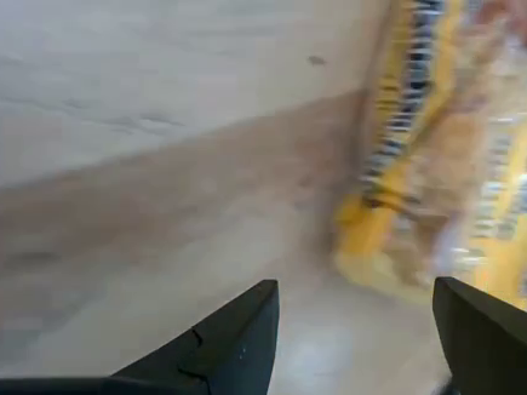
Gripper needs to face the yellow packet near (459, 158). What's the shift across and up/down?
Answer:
I'd say 1.6 in to the right and 1.2 in up.
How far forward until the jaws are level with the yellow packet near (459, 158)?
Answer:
Estimated 1.6 in.
